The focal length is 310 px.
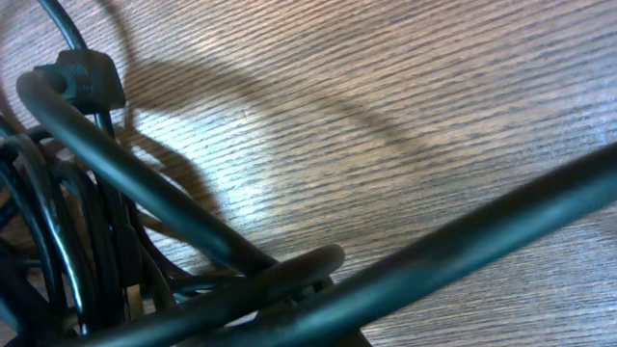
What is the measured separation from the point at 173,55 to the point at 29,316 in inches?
4.03

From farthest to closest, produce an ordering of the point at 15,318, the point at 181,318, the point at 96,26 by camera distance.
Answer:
the point at 96,26 > the point at 15,318 > the point at 181,318

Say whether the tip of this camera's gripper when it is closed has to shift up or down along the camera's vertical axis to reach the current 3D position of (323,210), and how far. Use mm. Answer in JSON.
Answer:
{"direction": "up", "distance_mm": 21}

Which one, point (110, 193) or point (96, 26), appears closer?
point (110, 193)

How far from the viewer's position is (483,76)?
102mm

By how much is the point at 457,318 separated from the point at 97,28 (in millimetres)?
182

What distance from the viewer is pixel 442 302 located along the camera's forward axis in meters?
0.110

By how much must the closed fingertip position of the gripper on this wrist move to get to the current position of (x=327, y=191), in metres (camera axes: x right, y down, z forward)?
(0.008, -0.028, 0.021)

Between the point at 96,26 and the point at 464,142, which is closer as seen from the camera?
the point at 464,142

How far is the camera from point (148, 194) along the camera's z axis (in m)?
0.065

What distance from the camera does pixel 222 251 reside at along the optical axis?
6.7 centimetres

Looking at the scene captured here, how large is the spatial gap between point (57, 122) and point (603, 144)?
151 millimetres

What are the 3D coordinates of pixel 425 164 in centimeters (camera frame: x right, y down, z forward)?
(4.2, -0.3, 10.8)

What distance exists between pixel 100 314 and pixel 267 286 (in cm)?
6.6

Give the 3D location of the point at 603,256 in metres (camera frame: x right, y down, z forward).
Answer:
(0.095, 0.027, 0.099)

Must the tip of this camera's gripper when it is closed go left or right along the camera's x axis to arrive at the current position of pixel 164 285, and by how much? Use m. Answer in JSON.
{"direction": "left", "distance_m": 0.049}

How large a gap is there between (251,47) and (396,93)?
0.186 ft

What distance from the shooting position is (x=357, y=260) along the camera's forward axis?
0.115 metres

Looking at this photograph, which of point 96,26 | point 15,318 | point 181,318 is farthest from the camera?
point 96,26

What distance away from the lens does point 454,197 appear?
107 mm

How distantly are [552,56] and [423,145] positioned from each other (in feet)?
0.156

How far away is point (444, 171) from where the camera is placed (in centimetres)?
10.7

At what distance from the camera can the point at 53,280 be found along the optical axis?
4.22 inches

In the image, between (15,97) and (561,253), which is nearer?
(561,253)

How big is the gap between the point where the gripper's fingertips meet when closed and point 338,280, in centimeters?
2.6

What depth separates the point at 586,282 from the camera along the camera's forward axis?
0.100 meters

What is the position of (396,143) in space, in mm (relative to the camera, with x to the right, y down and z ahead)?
(32, -10, 109)
